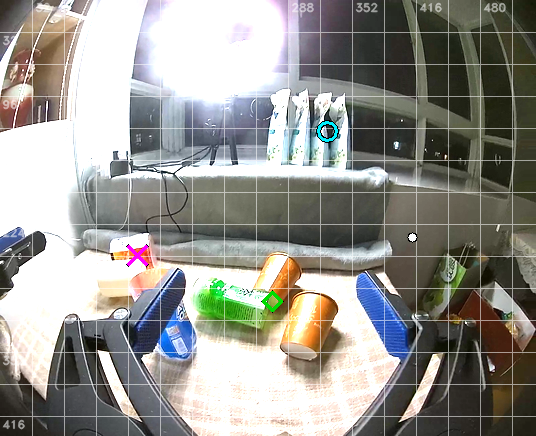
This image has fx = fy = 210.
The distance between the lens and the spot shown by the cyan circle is 0.588 m.
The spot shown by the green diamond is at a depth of 0.306 m.
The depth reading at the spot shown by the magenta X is 0.354 m.
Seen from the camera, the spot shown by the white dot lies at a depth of 0.461 m.
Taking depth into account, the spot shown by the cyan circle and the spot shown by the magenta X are 0.609 m apart.
